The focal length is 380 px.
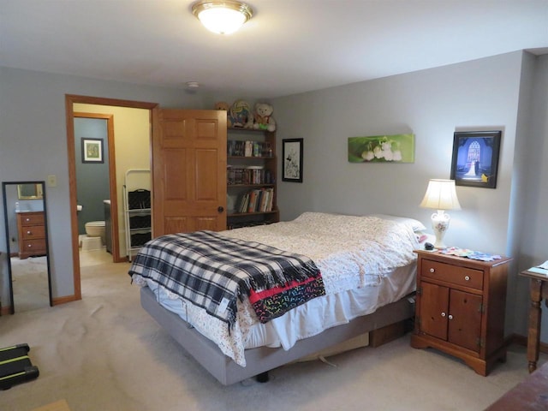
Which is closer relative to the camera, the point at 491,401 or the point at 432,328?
the point at 491,401

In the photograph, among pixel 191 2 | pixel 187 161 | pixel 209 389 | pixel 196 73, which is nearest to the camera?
pixel 191 2

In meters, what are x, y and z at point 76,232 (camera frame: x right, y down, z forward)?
(-2.01, 0.27, 3.89)

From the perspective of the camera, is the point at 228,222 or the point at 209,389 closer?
the point at 209,389

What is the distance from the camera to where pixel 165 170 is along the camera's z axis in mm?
4223

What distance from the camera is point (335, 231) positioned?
3.52 metres

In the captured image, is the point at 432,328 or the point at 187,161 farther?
the point at 187,161

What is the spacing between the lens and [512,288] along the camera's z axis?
3.01m

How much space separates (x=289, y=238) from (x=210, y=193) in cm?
144

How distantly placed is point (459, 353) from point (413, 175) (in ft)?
5.02

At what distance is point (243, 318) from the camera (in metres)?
2.11

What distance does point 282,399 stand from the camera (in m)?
2.31

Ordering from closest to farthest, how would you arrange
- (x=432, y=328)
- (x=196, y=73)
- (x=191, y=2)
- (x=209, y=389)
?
1. (x=191, y=2)
2. (x=209, y=389)
3. (x=432, y=328)
4. (x=196, y=73)

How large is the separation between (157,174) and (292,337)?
262cm

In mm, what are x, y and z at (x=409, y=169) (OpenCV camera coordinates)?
(1242, -325, 3500)

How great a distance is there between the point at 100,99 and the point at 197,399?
3.04 m

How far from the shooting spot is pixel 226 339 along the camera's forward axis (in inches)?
81.5

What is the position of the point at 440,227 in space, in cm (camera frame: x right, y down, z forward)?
(131, 17, 302)

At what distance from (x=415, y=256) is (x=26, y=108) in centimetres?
372

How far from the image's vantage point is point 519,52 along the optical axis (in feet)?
9.02

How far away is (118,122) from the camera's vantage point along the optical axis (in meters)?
5.21

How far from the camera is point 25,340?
3.03 metres

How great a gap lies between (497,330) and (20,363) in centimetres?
330
